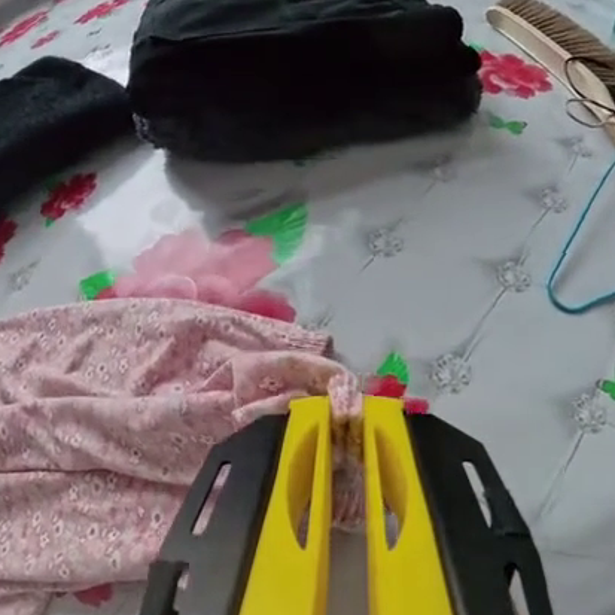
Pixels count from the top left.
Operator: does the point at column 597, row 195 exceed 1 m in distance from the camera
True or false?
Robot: False.
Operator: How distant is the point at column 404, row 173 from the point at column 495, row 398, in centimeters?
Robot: 28.7 cm.
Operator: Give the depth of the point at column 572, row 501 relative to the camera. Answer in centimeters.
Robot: 28.8 cm.
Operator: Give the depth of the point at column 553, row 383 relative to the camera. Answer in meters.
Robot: 0.346 m.
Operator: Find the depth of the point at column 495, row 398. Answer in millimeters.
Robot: 346 mm.
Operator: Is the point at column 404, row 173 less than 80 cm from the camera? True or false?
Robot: True.
